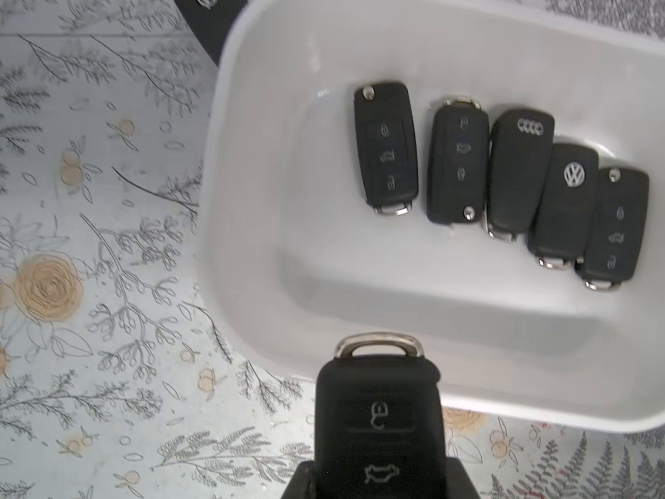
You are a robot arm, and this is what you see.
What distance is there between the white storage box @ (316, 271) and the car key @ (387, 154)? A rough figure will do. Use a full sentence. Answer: From the white storage box @ (316, 271) to the car key @ (387, 154) it is 8 cm.
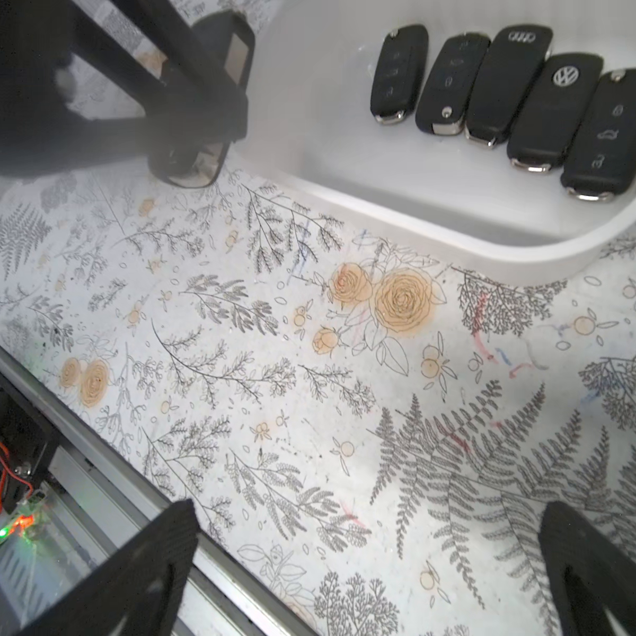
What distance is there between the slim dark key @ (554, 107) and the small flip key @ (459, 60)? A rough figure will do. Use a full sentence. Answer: From the slim dark key @ (554, 107) to the small flip key @ (459, 60) it is 7 cm.
